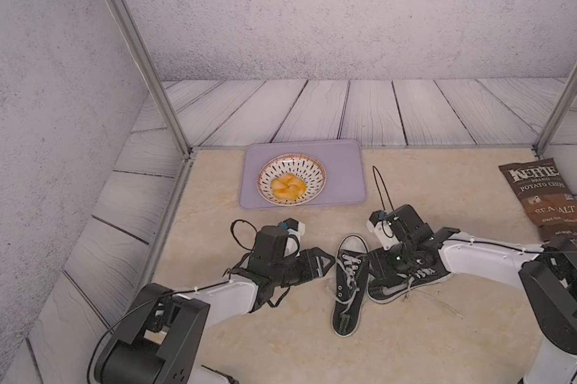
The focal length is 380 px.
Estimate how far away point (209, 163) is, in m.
1.22
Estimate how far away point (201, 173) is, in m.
1.19
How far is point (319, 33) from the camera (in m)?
0.97
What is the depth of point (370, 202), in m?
1.10
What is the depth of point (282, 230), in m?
0.77
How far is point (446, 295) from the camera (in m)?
0.91
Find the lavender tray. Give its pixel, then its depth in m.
(312, 171), 1.152 m
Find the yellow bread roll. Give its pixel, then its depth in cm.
(286, 187), 108.2 cm
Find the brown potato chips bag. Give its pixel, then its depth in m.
(558, 218), 1.021 m
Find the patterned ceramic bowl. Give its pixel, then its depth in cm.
(286, 179), 110.6 cm
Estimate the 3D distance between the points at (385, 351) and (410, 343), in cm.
5.9
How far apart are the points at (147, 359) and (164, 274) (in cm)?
56.5
